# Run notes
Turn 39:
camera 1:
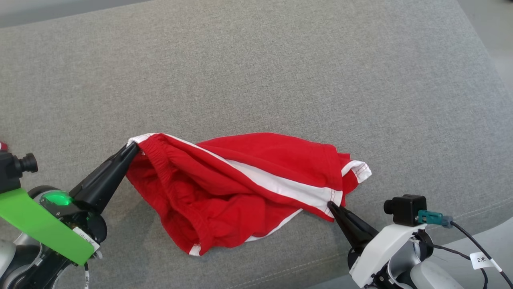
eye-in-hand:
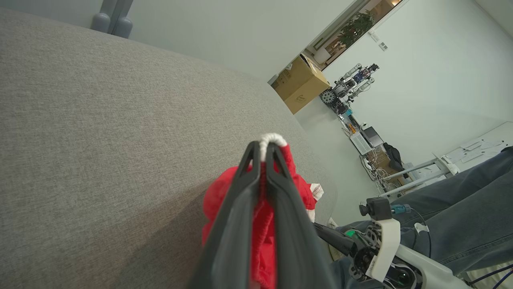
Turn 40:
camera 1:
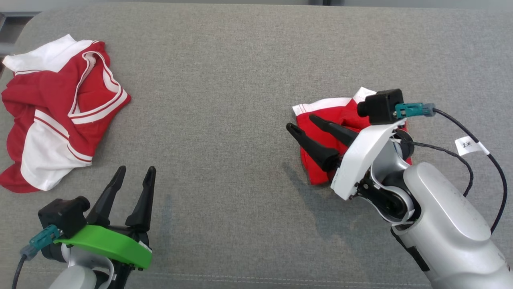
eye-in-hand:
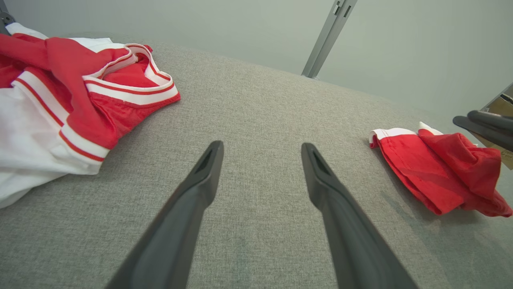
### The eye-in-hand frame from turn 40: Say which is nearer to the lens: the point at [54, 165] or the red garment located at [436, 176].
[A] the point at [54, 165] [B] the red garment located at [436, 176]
A

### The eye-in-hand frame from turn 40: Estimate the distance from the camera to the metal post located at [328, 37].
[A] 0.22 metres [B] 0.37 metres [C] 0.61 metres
C

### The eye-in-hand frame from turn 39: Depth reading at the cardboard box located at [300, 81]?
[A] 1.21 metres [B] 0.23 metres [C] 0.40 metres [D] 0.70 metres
A

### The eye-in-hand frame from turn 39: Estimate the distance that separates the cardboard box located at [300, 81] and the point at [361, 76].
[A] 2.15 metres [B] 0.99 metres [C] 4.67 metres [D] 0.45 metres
A

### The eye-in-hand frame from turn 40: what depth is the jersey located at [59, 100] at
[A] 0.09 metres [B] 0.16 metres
B

